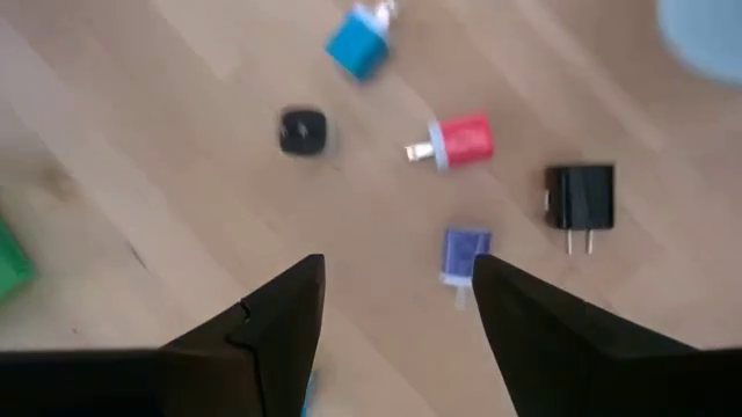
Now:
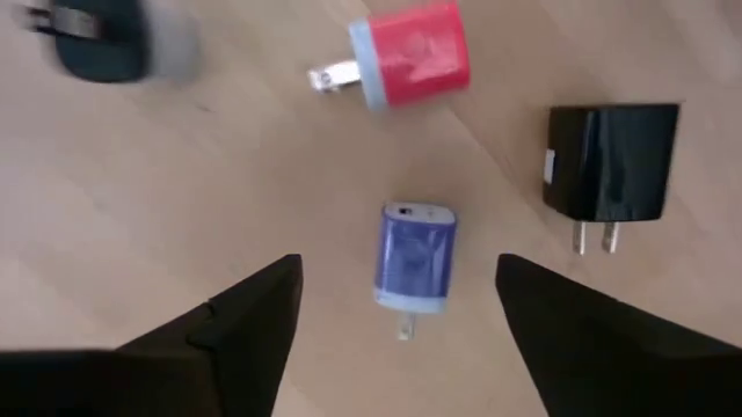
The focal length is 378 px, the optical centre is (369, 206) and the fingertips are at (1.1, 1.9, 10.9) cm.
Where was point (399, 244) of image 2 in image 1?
[457, 246]
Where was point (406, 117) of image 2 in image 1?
[460, 175]
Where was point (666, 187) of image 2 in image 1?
[613, 208]
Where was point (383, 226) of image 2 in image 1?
[445, 236]
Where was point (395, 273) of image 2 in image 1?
[454, 263]
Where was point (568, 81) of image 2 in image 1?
[553, 152]
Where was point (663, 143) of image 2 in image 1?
[606, 184]
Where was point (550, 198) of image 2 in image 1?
[548, 219]
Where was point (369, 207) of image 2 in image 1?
[437, 227]
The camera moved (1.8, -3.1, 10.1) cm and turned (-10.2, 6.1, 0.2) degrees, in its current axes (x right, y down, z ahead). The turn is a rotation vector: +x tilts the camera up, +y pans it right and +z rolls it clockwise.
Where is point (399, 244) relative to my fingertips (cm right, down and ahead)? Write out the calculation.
In image 1: (457, 246)
Lens distortion: small
Corrected for the turn = (457, 246) rotated by (10.2, -6.1, -0.2) degrees = (415, 178)
Shift in y = 178 - 244 = -66 px
Pixels from centre = 178 - 206 = -28 px
Depth = (focal length * move down - pixels from centre * move ahead) / shift = (378 * (-3.1) - (-28) * 10.1) / (-66) = (-1171.8 - (-282.8)) / (-66) = -889 / (-66) = 13.5 cm
Right of the camera = (x - centre x) * depth / focal length = (399 - 369) * 13.5 / 378 = 1.1 cm
Down from the camera = (y - centre y) * depth / focal length = (244 - 206) * 13.5 / 378 = 1.4 cm
From the fingertips = (right, down, depth) - fingertips = (1.1, 1.4, 13.5) - (1.1, 1.9, 10.9) = (0.0, -0.5, 2.6) cm
Is that point where the fingertips would close? no
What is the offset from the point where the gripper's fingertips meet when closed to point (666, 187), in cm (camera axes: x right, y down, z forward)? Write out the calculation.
In image 1: (613, 208)
Lens distortion: small
Corrected for the turn = (613, 208) rotated by (10.2, -6.1, -0.2) degrees = (562, 141)
Shift in x = 562 - 666 = -104 px
Pixels from centre = 562 - 369 = 193 px
Depth = (focal length * move right - pixels from centre * move ahead) / shift = (378 * 1.8 - 193 * 10.1) / (-104) = (680.4 - 1949.3) / (-104) = -1268.9 / (-104) = 12.2 cm
Right of the camera = (x - centre x) * depth / focal length = (666 - 369) * 12.2 / 378 = 9.6 cm
Down from the camera = (y - centre y) * depth / focal length = (187 - 206) * 12.2 / 378 = -0.6 cm
From the fingertips = (right, down, depth) - fingertips = (9.6, -0.6, 12.2) - (1.1, 1.9, 10.9) = (8.5, -2.5, 1.3) cm
Is that point where the fingertips would close? no
